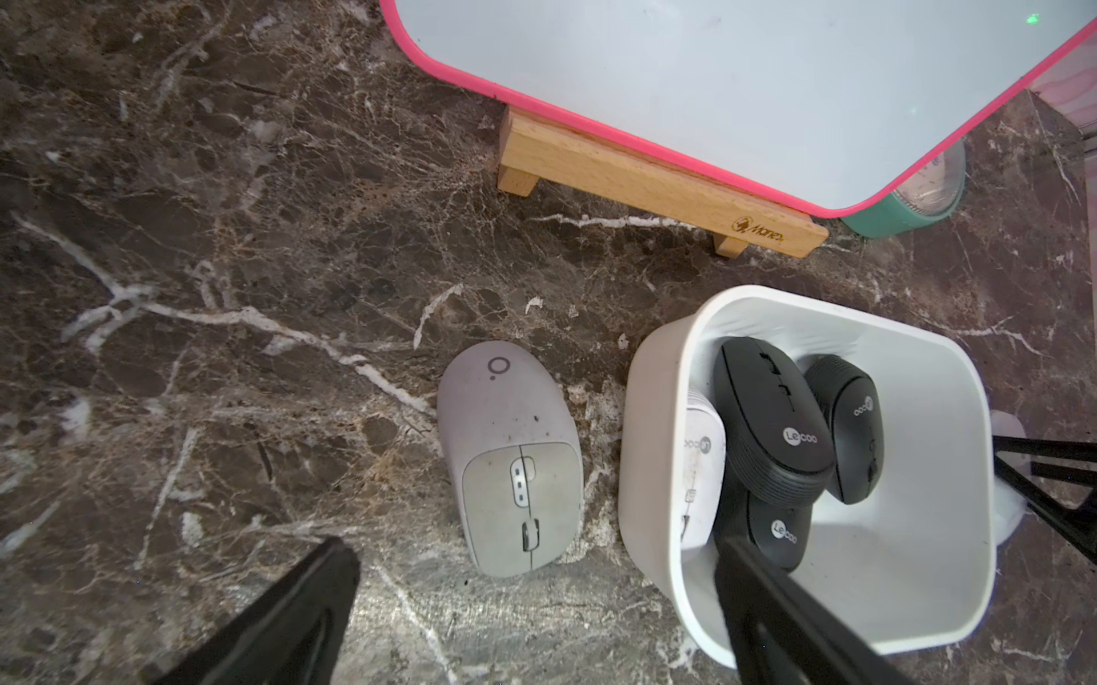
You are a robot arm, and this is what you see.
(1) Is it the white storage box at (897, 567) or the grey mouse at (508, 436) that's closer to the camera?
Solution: The grey mouse.
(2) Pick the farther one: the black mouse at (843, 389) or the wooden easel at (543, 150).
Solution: The black mouse.
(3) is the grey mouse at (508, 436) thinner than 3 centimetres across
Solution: No.
